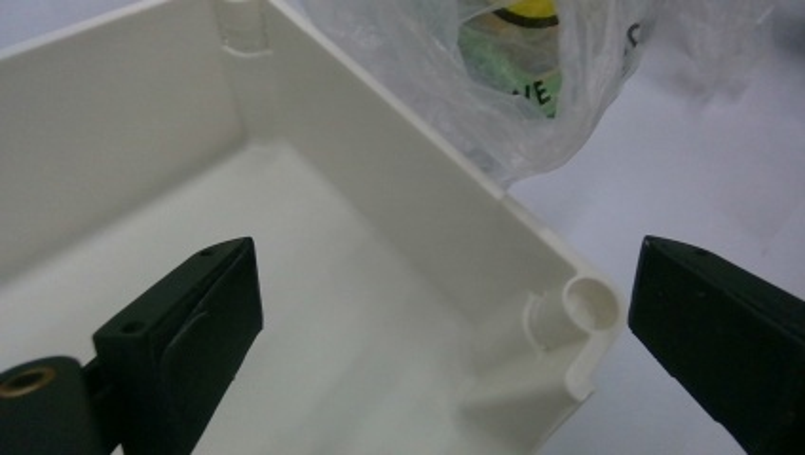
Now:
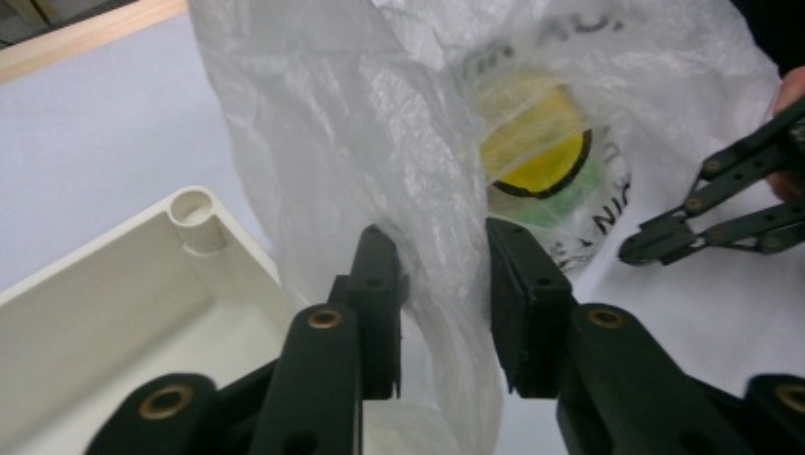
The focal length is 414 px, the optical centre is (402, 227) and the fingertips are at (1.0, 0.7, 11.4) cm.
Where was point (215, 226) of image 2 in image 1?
[259, 13]
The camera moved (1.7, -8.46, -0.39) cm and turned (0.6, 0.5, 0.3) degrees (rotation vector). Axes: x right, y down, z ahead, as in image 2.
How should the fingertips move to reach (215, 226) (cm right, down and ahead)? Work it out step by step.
In image 1: (259, 13)
Lens distortion: small
Corrected for the turn = (259, 13) rotated by (-0.6, -0.5, -0.3) degrees = (255, 19)
Disparity in y = 19 − 226 = -207 px
Pixels from centre = 19 − 227 = -208 px
Depth = (focal length × move down − pixels from centre × move ahead) / disparity = (414 × (-8.46) − (-208) × (-0.39)) / (-207) = (-3502.44 − 81.12) / (-207) = -3583.56 / (-207) = 17.3 cm
Right of the camera = (x − centre x) × depth / focal length = (215 − 402) × 17.3 / 414 = -7.8 cm
Down from the camera = (y − centre y) × depth / focal length = (226 − 227) × 17.3 / 414 = 0.0 cm
Offset = (right, down, depth) − fingertips = (-7.8, 0.0, 17.3) − (1.0, 0.7, 11.4) = (-8.8, -0.7, 5.9) cm
Between the fingers? no
